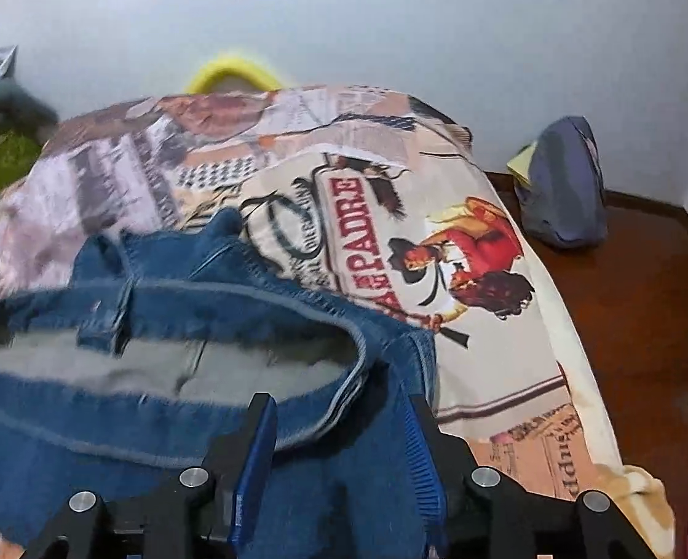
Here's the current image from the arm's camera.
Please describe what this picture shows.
A black and blue two-fingered gripper is positioned over a piece of clothing on a surface covered with patterned fabric, with a bag on the brown floor beside it and a pale wall behind.

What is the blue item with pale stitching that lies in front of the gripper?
It is a denim garment with a waistband and belt loops.

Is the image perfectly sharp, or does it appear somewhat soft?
The image appears somewhat soft, with limited fine detail.

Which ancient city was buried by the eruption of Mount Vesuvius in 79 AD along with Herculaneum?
Pompeii

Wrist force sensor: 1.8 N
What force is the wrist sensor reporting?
The wrist sensor is reporting a force of 1.8 N.

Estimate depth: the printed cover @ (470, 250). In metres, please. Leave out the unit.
0.396

